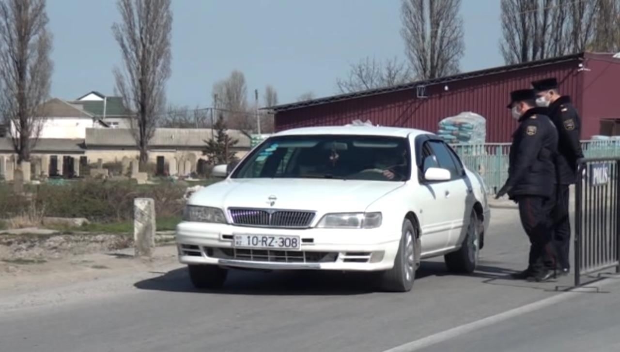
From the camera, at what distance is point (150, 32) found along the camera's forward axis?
189 feet

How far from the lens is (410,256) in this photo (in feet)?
32.9

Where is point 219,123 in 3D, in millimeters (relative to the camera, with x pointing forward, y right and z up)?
(65938, -5700, 3299)

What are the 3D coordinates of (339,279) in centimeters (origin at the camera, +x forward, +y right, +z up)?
(1114, 31, -110)

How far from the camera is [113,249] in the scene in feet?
49.3

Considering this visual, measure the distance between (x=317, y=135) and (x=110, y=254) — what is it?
14.0 ft

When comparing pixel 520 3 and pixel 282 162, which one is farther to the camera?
pixel 520 3

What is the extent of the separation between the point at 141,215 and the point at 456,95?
30.6 meters

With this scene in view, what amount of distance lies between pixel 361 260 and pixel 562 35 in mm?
47262

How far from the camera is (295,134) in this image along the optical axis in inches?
444

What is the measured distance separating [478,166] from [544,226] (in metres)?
18.4

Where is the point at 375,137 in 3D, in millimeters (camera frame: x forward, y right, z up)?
(10977, 681, 402)

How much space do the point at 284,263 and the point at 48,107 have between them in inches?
2306

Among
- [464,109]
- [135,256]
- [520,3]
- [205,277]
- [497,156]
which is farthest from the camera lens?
[520,3]

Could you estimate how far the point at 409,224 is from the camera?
1002cm

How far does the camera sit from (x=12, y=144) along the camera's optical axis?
202 feet

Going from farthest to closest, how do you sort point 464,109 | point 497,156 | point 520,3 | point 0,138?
point 0,138 → point 520,3 → point 464,109 → point 497,156

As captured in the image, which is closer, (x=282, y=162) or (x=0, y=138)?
(x=282, y=162)

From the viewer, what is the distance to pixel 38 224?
20812 millimetres

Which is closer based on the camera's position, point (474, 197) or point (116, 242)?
point (474, 197)

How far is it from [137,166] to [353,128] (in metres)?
42.3

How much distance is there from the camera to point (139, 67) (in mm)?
58031

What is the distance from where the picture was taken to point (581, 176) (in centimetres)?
1055
